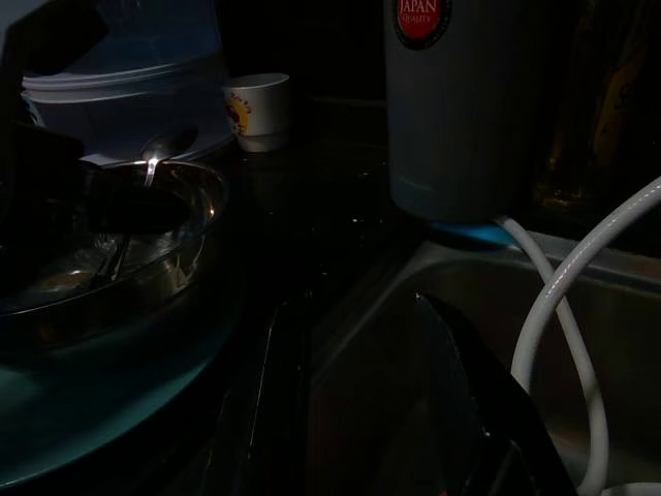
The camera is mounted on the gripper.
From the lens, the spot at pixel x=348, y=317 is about 0.293 m away.
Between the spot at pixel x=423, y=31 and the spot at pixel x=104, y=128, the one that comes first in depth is the spot at pixel x=423, y=31.
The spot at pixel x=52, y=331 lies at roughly 0.190 m from the camera.
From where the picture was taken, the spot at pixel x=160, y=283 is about 0.206 m away.
